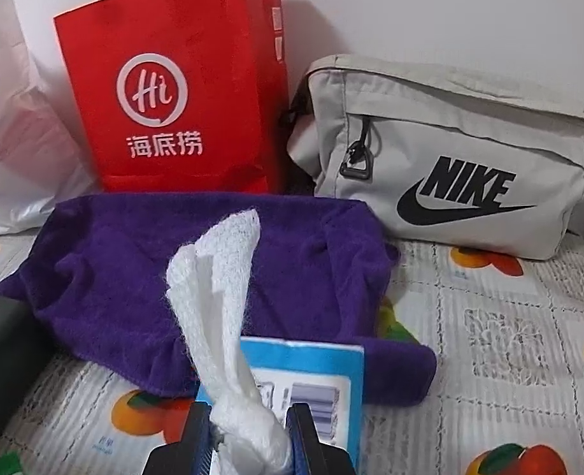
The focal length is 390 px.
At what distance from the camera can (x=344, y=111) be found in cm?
37.9

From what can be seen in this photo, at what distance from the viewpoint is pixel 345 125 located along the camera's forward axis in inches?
15.18

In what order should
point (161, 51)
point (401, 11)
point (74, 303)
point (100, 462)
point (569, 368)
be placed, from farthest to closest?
point (401, 11)
point (161, 51)
point (74, 303)
point (569, 368)
point (100, 462)

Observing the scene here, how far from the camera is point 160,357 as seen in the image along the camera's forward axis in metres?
0.241

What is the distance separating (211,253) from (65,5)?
55.5cm

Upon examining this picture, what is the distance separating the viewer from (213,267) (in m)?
0.121

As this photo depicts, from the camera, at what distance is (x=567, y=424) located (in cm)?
21.5

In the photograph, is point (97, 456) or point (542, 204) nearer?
point (97, 456)

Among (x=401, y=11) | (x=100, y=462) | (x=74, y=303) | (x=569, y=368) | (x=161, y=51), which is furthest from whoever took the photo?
(x=401, y=11)

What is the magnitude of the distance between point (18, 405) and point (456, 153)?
442mm

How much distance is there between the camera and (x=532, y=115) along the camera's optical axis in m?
0.331

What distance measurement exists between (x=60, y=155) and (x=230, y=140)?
0.231 metres

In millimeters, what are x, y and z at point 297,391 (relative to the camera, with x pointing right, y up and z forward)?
(3, -78, 188)

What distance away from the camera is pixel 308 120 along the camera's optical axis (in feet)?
1.403

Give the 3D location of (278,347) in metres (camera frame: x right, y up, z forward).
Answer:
(-0.007, -0.061, 0.212)

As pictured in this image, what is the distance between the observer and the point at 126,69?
1.210 ft

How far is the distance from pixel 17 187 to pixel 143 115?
18.7cm

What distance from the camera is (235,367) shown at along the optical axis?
0.105 metres

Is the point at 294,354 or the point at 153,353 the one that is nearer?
the point at 294,354

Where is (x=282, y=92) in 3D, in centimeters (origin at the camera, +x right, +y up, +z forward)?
(-0.8, 17.2, 44.2)

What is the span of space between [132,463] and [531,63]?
1.940 ft

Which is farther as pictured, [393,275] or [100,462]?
[393,275]

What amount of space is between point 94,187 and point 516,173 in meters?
0.503
